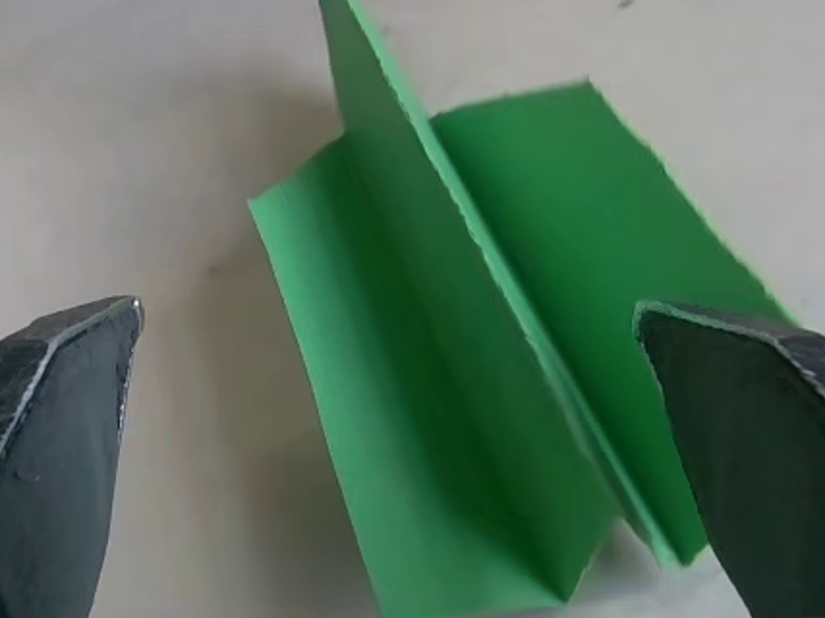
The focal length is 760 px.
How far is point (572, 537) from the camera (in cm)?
11.0
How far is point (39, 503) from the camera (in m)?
0.068
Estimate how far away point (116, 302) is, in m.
0.100
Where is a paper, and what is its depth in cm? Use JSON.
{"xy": [482, 491], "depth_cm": 12.8}
